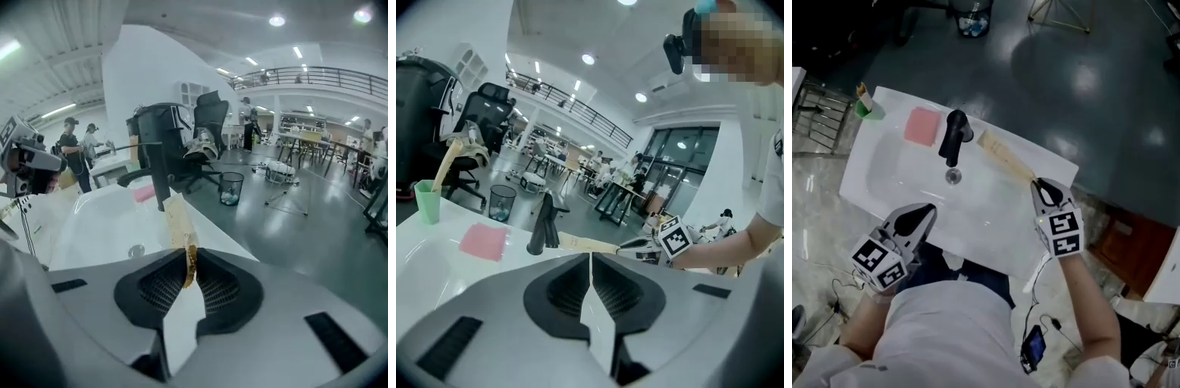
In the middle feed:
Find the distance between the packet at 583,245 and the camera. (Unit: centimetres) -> Looks like 29.8 cm.
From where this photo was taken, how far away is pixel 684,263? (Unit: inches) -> Close to 8.4 in.
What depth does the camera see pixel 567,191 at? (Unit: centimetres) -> Its depth is about 275.5 cm.
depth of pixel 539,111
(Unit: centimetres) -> Its depth is about 444.3 cm.
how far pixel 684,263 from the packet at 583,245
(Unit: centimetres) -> 27.6 cm
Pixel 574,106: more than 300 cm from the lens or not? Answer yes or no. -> yes
